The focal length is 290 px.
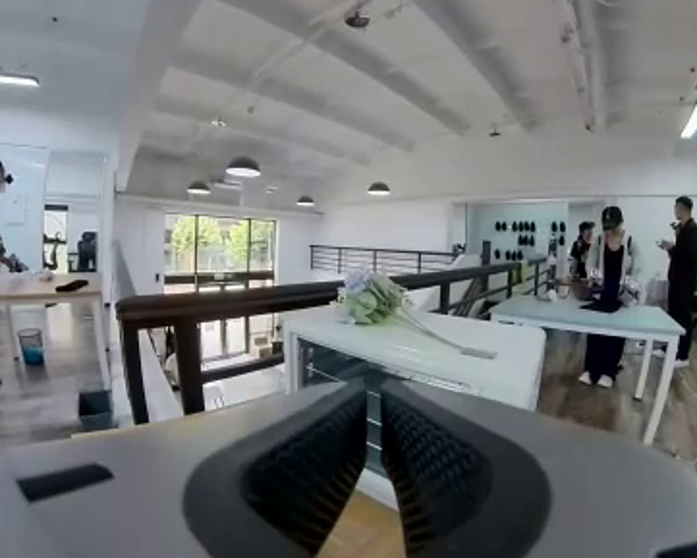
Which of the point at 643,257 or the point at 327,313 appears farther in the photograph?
the point at 643,257

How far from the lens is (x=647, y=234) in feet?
11.801

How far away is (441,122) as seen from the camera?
4908 millimetres

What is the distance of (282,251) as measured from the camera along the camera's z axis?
25.773 feet

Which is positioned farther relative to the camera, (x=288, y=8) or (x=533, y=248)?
(x=533, y=248)

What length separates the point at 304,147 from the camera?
628.3cm

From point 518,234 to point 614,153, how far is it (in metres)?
2.807

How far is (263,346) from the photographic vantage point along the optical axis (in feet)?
30.197

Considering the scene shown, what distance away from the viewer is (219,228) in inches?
298.85

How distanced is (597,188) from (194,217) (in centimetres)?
932.2

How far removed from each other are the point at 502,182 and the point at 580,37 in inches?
144.94

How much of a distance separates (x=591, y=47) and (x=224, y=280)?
887.4 centimetres

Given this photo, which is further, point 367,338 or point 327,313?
point 327,313

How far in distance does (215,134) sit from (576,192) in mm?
7641

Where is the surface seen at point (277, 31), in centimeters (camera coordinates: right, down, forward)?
(-97.3, -304.3, 287.8)

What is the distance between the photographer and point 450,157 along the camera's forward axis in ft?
19.623

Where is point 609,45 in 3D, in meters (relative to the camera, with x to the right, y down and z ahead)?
(2.914, -2.587, 1.894)

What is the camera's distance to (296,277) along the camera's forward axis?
26.666 feet

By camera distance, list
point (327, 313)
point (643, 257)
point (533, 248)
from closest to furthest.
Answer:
point (327, 313) → point (643, 257) → point (533, 248)

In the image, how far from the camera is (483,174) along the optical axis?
559.2 cm

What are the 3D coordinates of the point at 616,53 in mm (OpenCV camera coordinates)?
(3108, -2583, 1954)

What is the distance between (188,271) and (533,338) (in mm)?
8486

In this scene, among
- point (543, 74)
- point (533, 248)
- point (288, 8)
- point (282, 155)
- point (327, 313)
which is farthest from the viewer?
point (282, 155)
